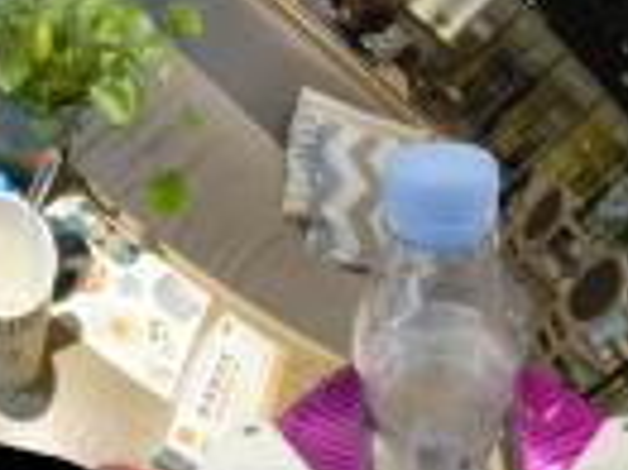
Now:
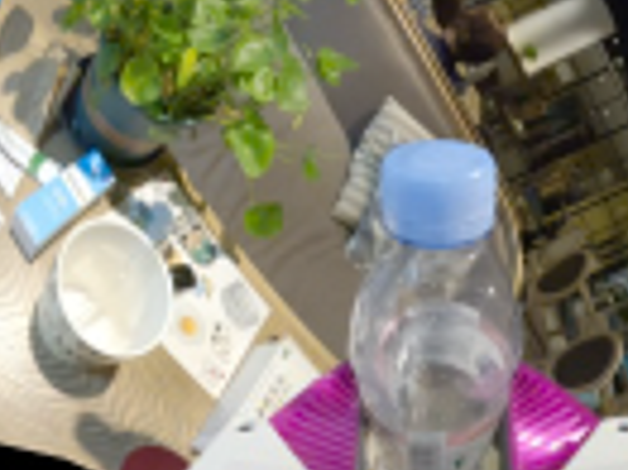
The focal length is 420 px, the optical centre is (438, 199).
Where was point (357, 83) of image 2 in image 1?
[268, 85]
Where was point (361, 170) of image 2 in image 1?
[298, 164]
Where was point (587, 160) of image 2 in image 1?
[533, 106]
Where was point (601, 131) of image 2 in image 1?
[537, 73]
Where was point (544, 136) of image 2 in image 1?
[486, 99]
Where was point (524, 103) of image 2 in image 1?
[454, 71]
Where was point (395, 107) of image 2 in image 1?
[311, 95]
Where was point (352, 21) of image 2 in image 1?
[245, 28]
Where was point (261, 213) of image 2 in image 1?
[159, 184]
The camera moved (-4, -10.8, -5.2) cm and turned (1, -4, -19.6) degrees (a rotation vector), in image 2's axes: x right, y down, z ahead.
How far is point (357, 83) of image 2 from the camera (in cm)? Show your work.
Same point in image 1: (268, 85)
Lens distortion: too large to triangulate
Depth: about 128.2 cm
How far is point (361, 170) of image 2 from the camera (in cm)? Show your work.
Same point in image 1: (298, 164)
Lens distortion: too large to triangulate
Depth: about 119.4 cm
